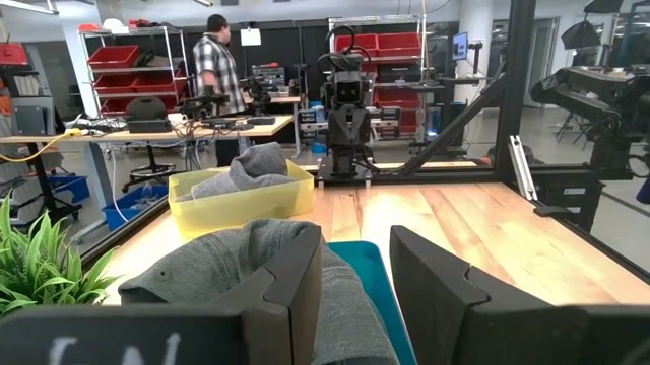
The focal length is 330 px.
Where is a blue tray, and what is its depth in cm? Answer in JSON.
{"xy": [360, 252], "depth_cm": 35.0}
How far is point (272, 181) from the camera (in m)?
0.64
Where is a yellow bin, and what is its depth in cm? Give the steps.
Pixel: (208, 214)
Opposite edges: (170, 210), (312, 177)
Apparent size = √((312 − 170)² + (210 − 177)²) = 146 px
Real size ≈ 26.4 cm
Depth = focal length × real size ÷ apparent size = 330 × 26.4 ÷ 146 = 59.7 cm
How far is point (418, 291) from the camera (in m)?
0.08
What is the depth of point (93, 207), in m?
3.21
